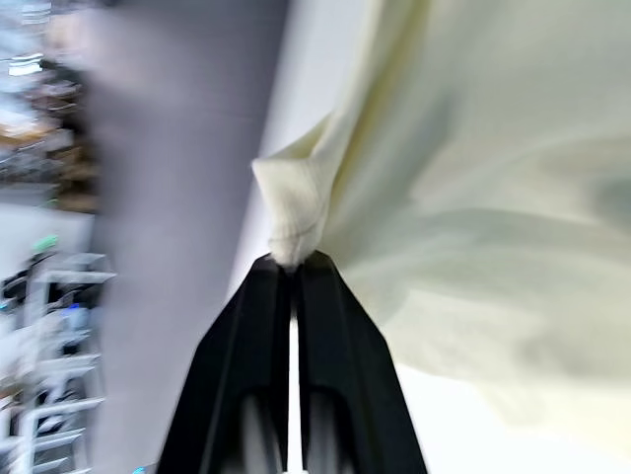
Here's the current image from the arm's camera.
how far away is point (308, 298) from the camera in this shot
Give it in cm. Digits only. 6.6
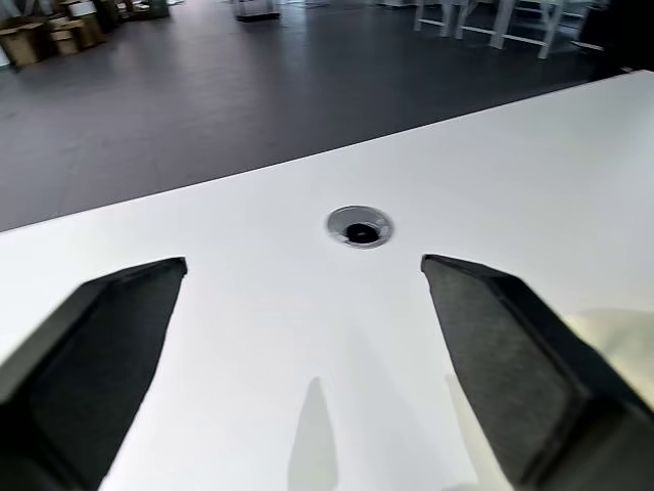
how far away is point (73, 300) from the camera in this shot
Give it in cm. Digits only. 6.4
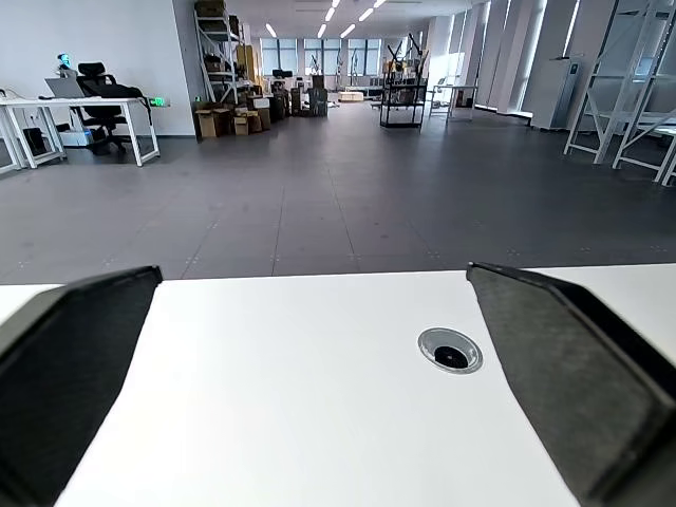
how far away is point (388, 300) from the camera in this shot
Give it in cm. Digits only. 44.6
